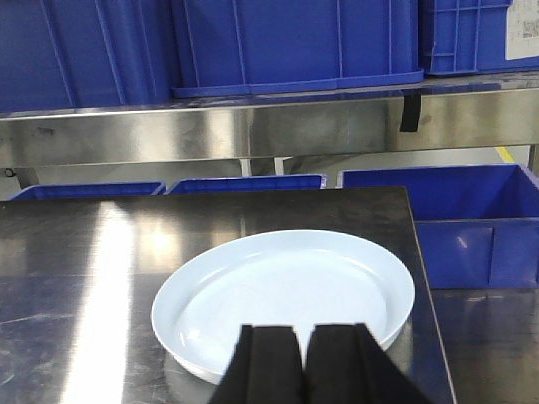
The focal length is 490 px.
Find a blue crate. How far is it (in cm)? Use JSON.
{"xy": [489, 220], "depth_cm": 103.7}
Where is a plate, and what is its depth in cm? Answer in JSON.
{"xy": [300, 279], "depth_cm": 39.8}
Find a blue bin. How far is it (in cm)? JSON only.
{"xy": [469, 37], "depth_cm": 68.4}
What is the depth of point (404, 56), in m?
0.70
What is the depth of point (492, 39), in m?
0.67
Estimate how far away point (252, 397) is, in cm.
8.8
